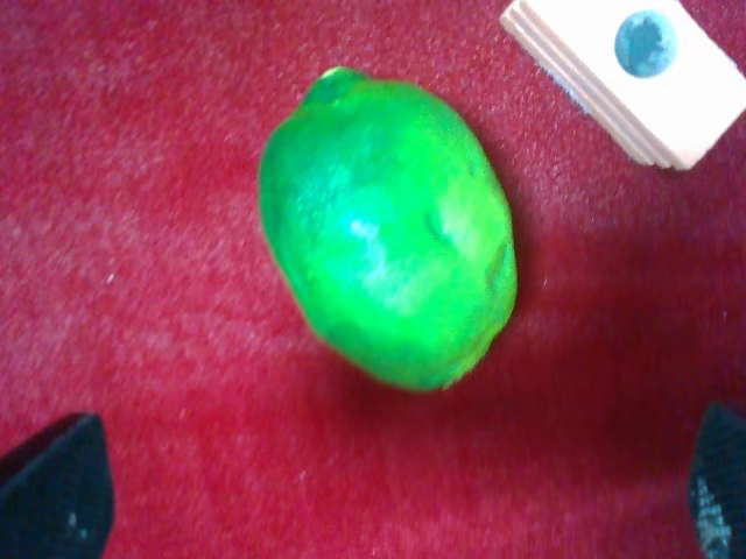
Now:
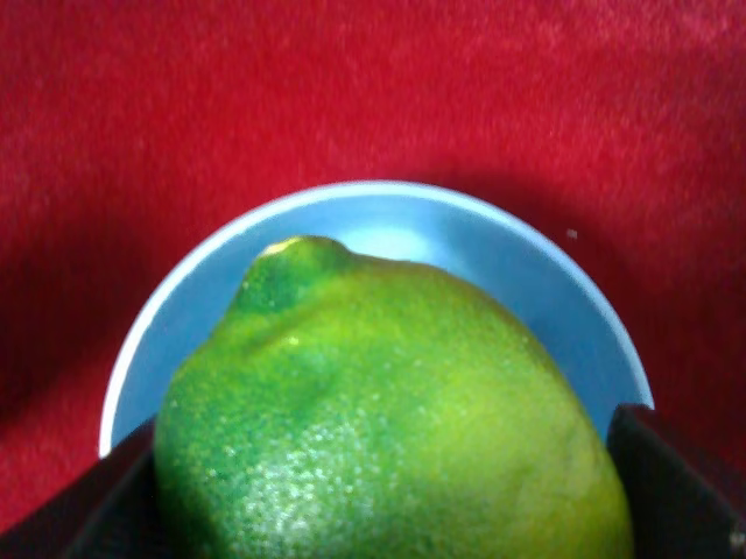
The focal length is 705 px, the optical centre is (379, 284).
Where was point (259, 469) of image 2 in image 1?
moved
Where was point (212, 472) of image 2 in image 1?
moved
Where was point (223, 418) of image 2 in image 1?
moved
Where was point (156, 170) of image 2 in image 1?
out of view
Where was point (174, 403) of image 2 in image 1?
moved
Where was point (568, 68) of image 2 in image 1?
out of view
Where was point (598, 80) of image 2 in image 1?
out of view
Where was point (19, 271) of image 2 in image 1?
out of view
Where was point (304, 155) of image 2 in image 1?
out of view
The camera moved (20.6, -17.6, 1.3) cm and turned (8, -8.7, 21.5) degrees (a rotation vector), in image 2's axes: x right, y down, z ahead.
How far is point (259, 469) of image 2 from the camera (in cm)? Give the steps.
In image 1: it moved, so can't triangulate
Depth by eye ≈ 8.0 cm
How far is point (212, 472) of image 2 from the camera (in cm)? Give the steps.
In image 1: it moved, so can't triangulate
Depth by eye ≈ 8.2 cm
